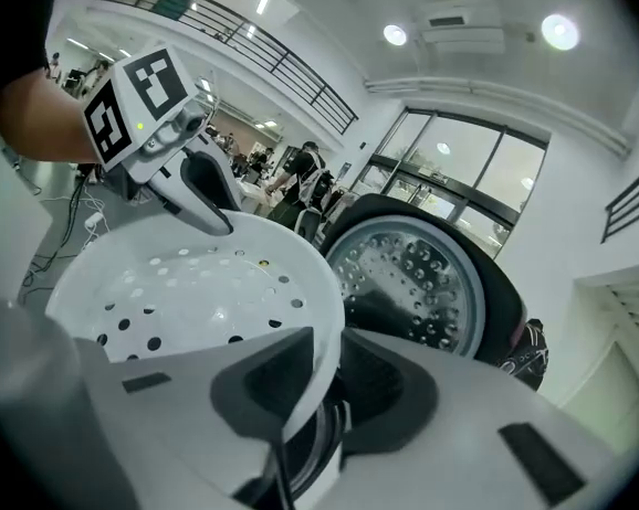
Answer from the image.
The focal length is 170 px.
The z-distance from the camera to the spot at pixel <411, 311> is 18.0 cm.
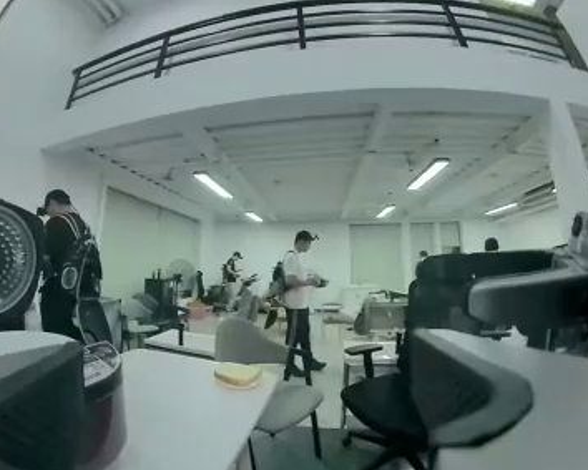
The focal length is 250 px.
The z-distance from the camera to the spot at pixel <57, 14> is 171.9 cm.
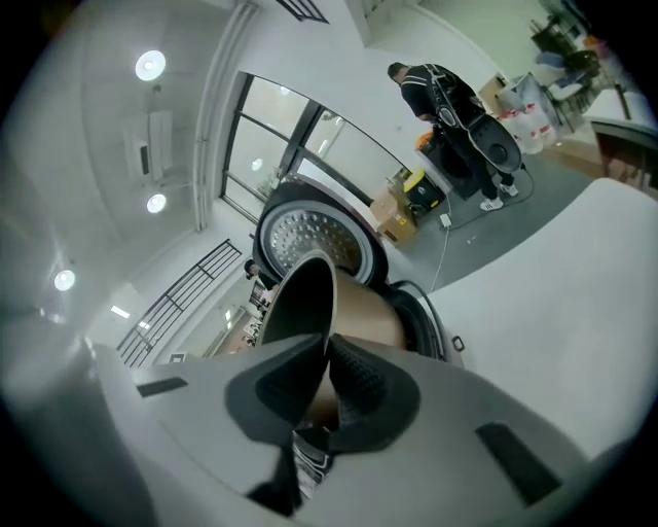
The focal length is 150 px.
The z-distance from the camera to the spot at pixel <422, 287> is 143.6 cm.
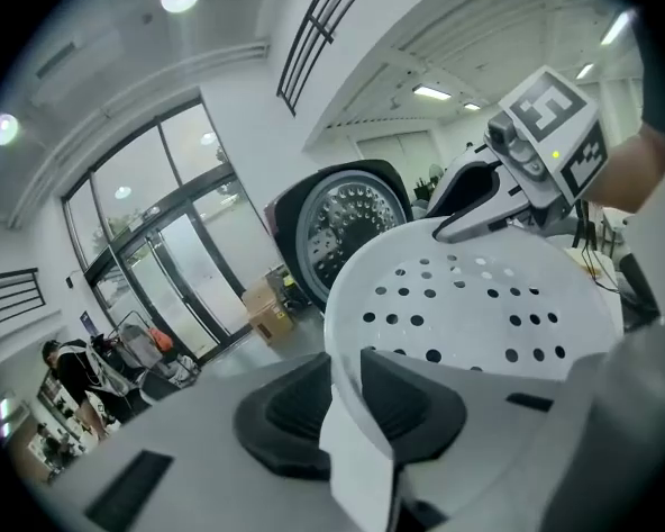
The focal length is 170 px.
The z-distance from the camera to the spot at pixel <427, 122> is 381.2 cm.
